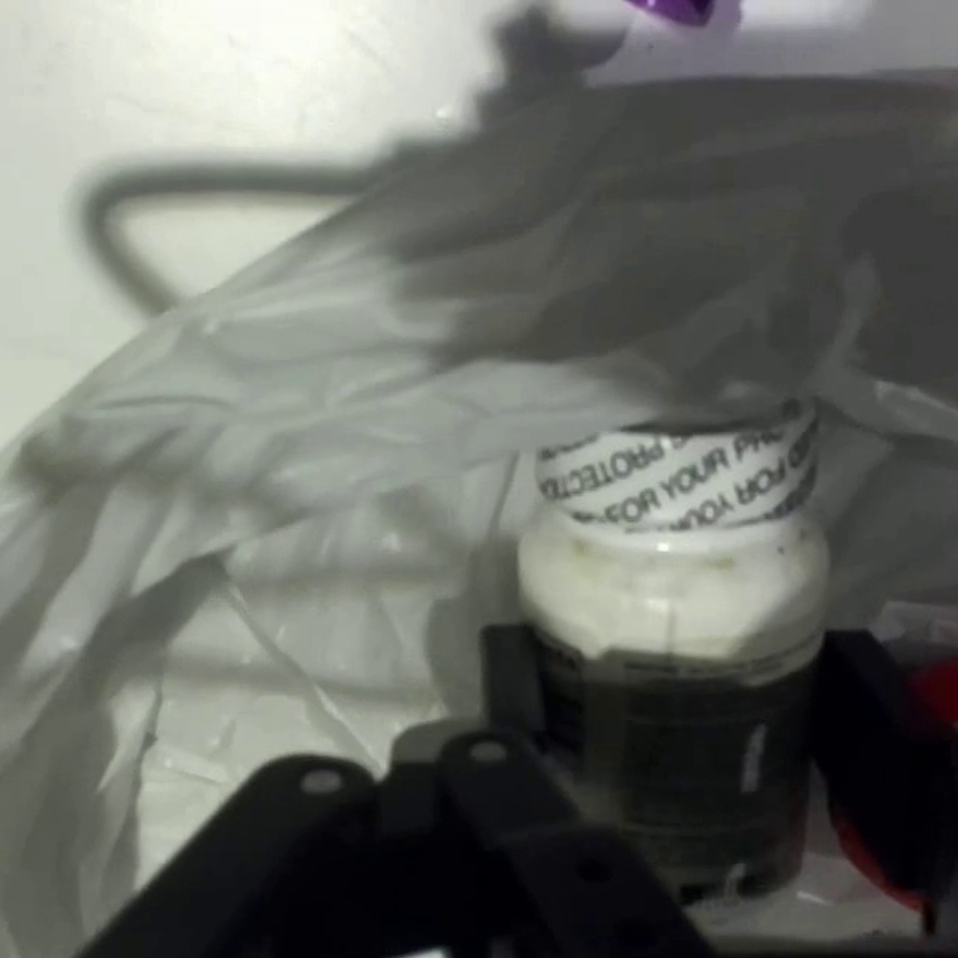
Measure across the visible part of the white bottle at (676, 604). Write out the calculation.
Physical span ≈ 6.7 cm
Edges: (662, 433), (702, 894)
Span in the image = sqrt((702 - 662)^2 + (894 - 433)^2) = 463 px
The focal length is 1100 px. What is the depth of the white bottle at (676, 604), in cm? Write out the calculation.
Distance = focal length * physical span / span in the image = 1100 * 6.7 / 463 = 15.9 cm
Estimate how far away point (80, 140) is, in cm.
17.2
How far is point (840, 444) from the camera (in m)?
0.185
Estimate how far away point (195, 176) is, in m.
0.173
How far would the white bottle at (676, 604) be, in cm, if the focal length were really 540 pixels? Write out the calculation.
Distance = focal length * physical span / span in the image = 540 * 6.7 / 463 = 7.8 cm
